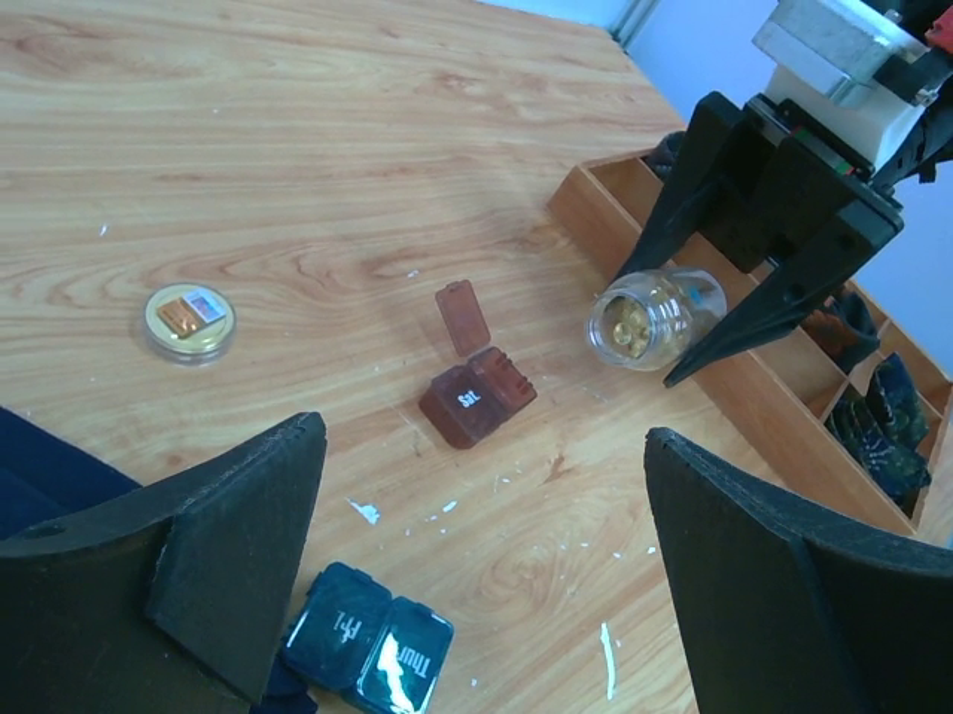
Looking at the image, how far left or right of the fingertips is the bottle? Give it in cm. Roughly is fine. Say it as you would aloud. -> Right: seven centimetres.
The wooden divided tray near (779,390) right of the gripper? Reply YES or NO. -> YES.
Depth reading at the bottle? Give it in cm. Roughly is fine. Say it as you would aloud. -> Twenty-seven centimetres.
